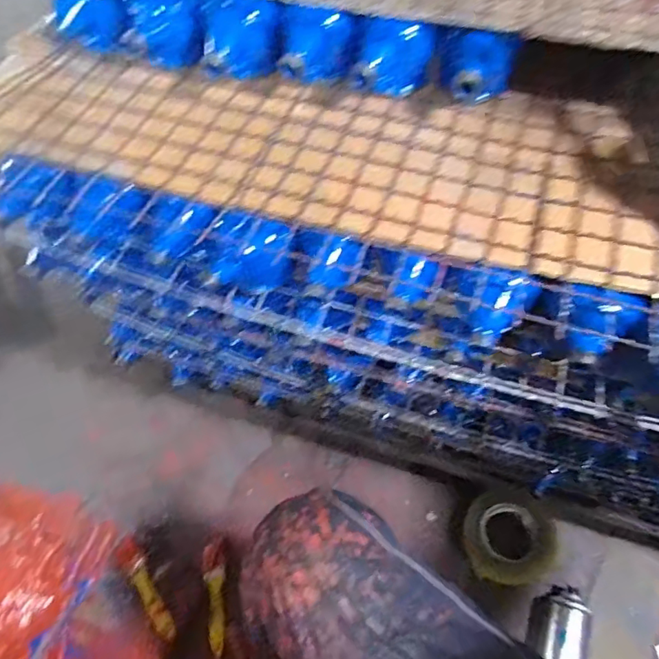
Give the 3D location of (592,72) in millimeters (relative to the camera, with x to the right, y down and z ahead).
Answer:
(290, -282, 560)

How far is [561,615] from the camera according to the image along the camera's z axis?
0.762 m

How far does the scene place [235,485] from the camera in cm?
94.6

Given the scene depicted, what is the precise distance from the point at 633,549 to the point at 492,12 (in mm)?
834

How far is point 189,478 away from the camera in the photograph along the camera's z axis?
3.183ft

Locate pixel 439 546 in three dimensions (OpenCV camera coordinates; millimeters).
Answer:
(191, 373, 886)

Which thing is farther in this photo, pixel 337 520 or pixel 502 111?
pixel 502 111

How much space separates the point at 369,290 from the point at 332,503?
0.749 ft

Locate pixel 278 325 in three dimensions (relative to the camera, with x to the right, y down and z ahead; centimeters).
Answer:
(-5.3, -0.4, 55.9)

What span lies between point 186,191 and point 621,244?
16.60 inches

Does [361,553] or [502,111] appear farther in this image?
[502,111]

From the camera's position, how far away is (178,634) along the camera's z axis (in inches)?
31.43

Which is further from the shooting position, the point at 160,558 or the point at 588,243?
the point at 160,558

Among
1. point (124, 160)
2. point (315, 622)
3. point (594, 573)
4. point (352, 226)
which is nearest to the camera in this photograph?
point (315, 622)

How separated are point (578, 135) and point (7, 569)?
0.765 meters

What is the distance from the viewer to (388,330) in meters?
0.553

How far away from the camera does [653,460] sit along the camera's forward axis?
1.954 feet

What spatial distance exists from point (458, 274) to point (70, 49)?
53.8cm

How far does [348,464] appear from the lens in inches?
37.28

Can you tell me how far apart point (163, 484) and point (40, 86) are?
0.702 metres

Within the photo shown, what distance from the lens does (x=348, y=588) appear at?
44.2 cm

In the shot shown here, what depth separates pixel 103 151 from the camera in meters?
0.556

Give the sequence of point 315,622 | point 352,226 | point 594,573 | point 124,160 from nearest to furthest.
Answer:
1. point 315,622
2. point 352,226
3. point 124,160
4. point 594,573
